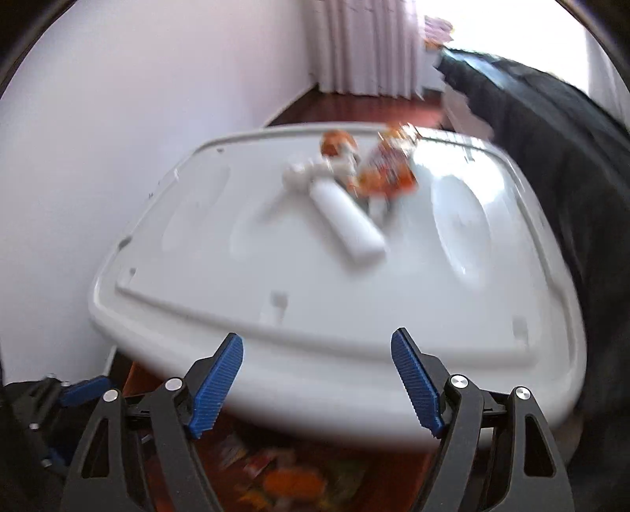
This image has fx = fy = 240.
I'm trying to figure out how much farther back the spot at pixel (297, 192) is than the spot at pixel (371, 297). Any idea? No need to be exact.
Looks like 96 mm.
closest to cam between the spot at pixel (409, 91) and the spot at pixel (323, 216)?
That's the spot at pixel (323, 216).
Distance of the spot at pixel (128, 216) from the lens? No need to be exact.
506 mm from the camera.
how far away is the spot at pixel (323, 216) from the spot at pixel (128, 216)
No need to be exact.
~588 mm
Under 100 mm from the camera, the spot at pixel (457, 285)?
no
